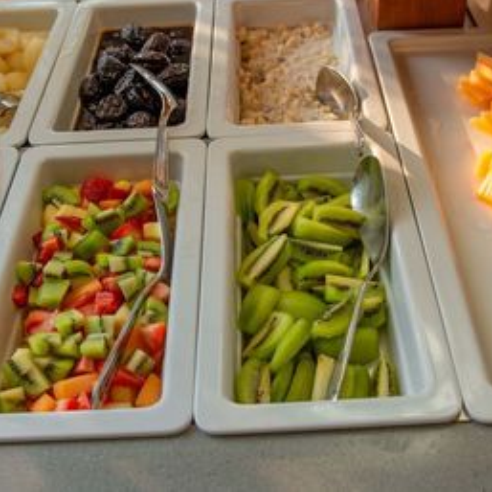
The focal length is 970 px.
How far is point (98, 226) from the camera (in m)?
0.81
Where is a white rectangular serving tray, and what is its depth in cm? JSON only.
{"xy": [2, 313], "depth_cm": 73.3}
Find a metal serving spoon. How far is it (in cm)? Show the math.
Pixel: (163, 236)
Endpoints: (94, 408), (171, 94)
Span in the image = √((171 − 94)² + (408 − 94)²) = 323 px
Physical span ≈ 27.3 cm
Distance = focal length × physical span ÷ span in the image = 970 × 27.3 ÷ 323 = 82.0 cm
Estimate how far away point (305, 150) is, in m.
0.86
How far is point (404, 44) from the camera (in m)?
1.00
